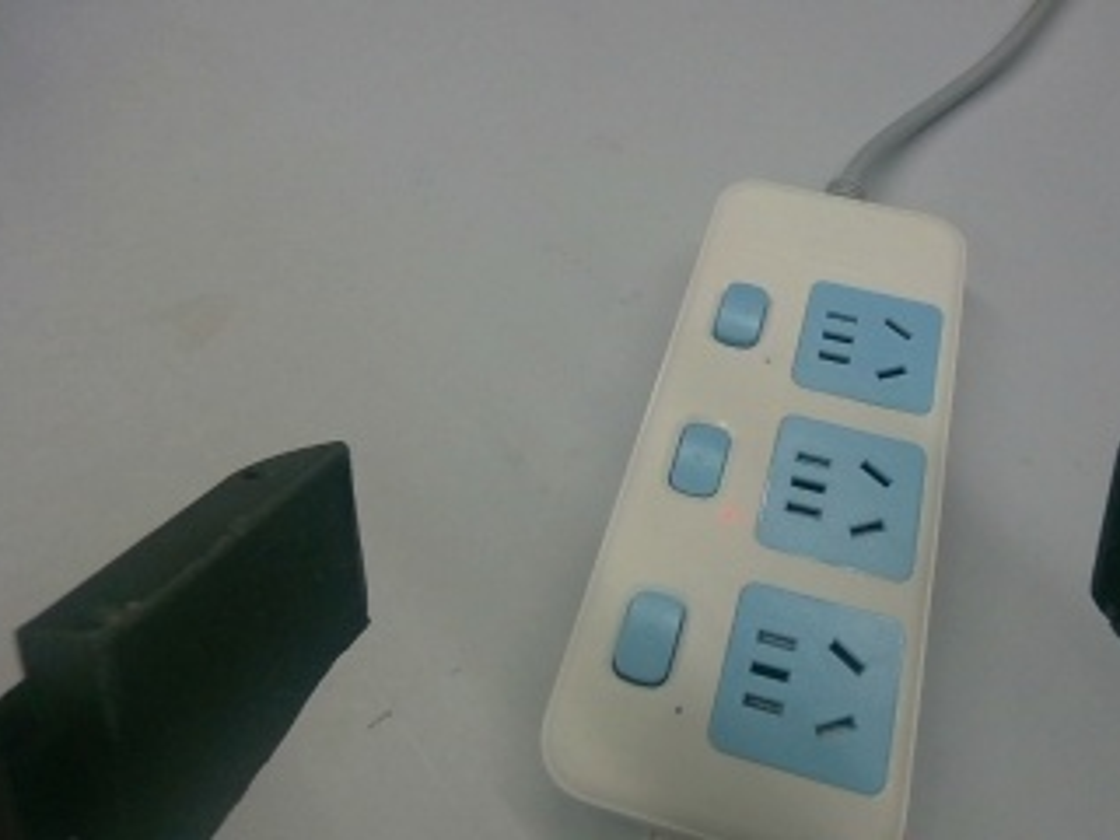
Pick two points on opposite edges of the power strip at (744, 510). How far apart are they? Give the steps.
True span ≈ 6.9 cm
Opposite edges: (622, 496), (935, 534)
Span in the image = √((935 − 622)² + (534 − 496)²) = 315 px
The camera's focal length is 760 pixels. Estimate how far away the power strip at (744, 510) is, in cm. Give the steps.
Distance = focal length × true span ÷ span in the image = 760 × 6.9 ÷ 315 = 16.6 cm
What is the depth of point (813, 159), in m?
0.265
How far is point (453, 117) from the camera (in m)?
0.276
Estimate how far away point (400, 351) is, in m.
0.225
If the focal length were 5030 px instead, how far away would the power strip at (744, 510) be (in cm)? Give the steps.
Distance = focal length × true span ÷ span in the image = 5030 × 6.9 ÷ 315 = 110.2 cm
